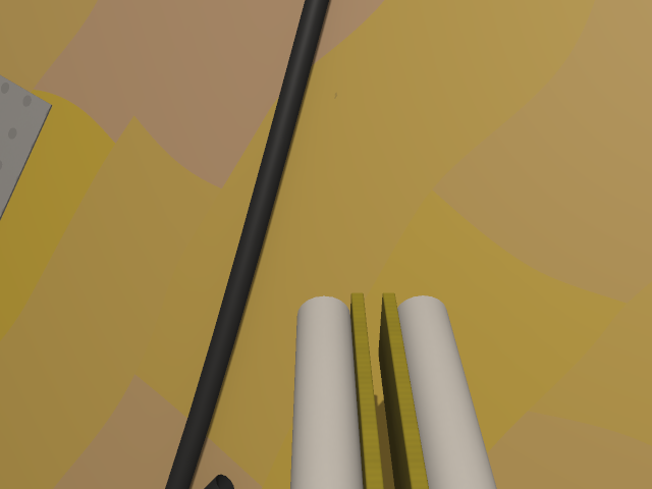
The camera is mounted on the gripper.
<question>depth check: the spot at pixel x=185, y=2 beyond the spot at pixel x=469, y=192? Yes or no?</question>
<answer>yes</answer>
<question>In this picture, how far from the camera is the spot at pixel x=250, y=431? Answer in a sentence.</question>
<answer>It's 16 cm away.</answer>
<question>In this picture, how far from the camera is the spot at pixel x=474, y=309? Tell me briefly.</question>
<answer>14 cm from the camera.</answer>
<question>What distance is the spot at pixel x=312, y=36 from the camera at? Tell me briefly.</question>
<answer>Somewhere near 16 cm.</answer>
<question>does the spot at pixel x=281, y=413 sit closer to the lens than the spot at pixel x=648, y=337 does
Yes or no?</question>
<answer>no</answer>
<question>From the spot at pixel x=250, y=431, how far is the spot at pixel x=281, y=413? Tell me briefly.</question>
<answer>Somewhere around 1 cm.</answer>
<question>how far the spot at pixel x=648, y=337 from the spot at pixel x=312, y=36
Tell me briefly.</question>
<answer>Straight line: 11 cm.</answer>
